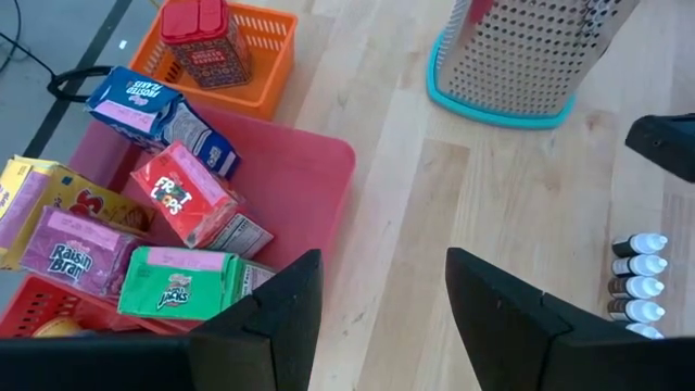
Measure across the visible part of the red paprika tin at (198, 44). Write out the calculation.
Actual size ≈ 7.8 cm
Edges: (165, 44), (245, 44)
Apparent size = 245 - 165 = 80 px
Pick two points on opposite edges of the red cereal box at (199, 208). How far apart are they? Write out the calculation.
Actual size ≈ 4.2 cm
Edges: (174, 228), (225, 188)
Apparent size = √((225 - 174)² + (228 - 188)²) = 65 px
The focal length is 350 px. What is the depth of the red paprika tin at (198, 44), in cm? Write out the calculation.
Depth = focal length · actual size / apparent size = 350 · 7.8 / 80 = 34.1 cm
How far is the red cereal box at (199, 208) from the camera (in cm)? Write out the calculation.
Depth = focal length · actual size / apparent size = 350 · 4.2 / 65 = 22.6 cm
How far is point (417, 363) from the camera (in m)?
0.308
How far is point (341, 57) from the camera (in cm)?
40.7
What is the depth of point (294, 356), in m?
0.073
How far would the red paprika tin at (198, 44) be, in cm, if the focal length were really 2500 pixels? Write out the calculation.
Depth = focal length · actual size / apparent size = 2500 · 7.8 / 80 = 243.8 cm
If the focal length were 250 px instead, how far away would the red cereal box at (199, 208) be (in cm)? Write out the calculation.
Depth = focal length · actual size / apparent size = 250 · 4.2 / 65 = 16.2 cm
